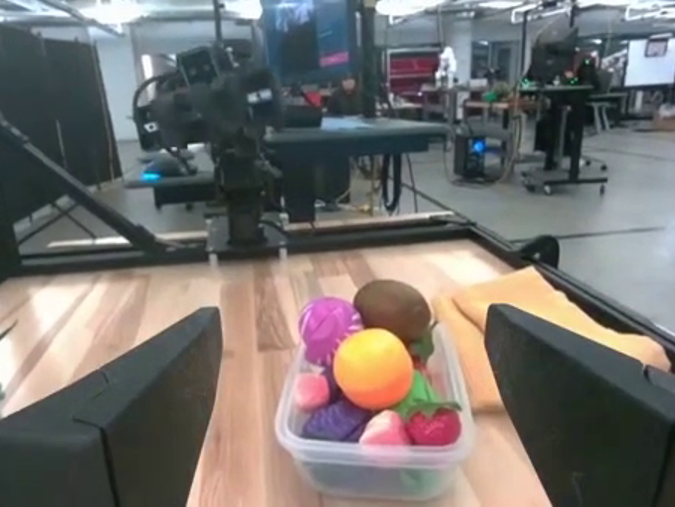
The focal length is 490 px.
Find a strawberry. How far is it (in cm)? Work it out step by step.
Location: (432, 426)
Opposite edges: (407, 424), (461, 424)
Size in the image = 461 - 407 = 54 px
Physical size ≈ 3.1 cm
Depth = focal length × physical size / size in the image = 490 × 3.1 / 54 = 28.1 cm
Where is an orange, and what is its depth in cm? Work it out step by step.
Location: (372, 357)
Opposite edges: (339, 386), (407, 352)
Size in the image = √((407 - 339)² + (386 - 352)²) = 76 px
Physical size ≈ 5.1 cm
Depth = focal length × physical size / size in the image = 490 × 5.1 / 76 = 32.9 cm
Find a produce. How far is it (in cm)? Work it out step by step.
Location: (392, 306)
Opposite edges: (358, 293), (431, 324)
Size in the image = √((431 - 358)² + (324 - 293)²) = 79 px
Physical size ≈ 6.2 cm
Depth = focal length × physical size / size in the image = 490 × 6.2 / 79 = 38.5 cm
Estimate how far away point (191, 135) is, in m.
0.569
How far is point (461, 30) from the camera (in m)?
5.115
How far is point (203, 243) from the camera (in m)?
0.785
